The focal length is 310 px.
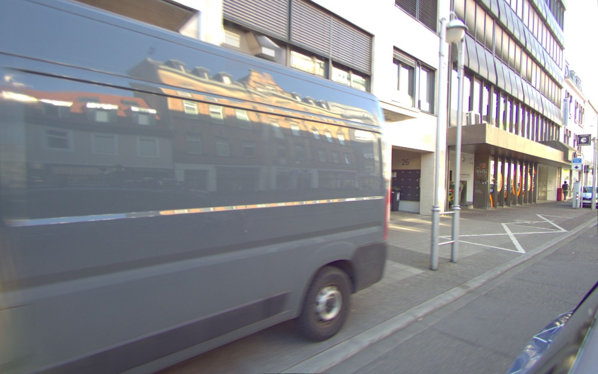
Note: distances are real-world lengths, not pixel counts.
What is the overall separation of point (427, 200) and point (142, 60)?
13.0 meters

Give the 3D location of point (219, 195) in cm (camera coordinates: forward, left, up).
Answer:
(208, 51, -8)

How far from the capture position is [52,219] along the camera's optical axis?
1.47m

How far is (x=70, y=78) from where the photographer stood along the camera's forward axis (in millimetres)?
1563

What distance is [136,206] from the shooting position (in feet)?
5.77

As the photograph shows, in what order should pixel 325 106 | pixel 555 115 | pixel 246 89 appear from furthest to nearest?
1. pixel 555 115
2. pixel 325 106
3. pixel 246 89

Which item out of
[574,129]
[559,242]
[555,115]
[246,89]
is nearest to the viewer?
[246,89]

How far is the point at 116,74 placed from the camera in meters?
1.69

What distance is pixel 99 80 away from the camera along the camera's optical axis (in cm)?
163

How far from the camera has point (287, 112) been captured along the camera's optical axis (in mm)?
2494

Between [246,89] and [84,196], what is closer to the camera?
[84,196]

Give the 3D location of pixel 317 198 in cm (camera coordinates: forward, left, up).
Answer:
(270, -20, -13)

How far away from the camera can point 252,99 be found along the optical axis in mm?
2287

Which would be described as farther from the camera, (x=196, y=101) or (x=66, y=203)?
(x=196, y=101)

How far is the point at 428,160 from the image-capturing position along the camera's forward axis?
12945 millimetres

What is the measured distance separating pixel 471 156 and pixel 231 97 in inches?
731

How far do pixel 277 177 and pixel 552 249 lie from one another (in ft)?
26.4

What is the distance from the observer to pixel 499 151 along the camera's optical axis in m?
16.6

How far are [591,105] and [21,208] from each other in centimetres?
5377

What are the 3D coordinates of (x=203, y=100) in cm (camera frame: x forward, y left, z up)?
(201, 60, 52)

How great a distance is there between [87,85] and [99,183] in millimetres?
496

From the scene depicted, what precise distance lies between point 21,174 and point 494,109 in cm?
1991

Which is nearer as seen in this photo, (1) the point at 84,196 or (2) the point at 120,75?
(1) the point at 84,196
